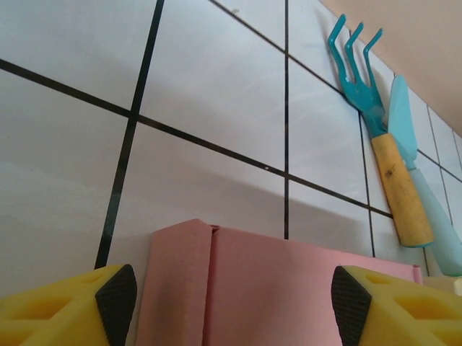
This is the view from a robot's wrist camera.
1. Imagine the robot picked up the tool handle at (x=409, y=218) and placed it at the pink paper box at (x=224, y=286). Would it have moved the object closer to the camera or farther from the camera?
closer
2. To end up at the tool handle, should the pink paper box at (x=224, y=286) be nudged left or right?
right
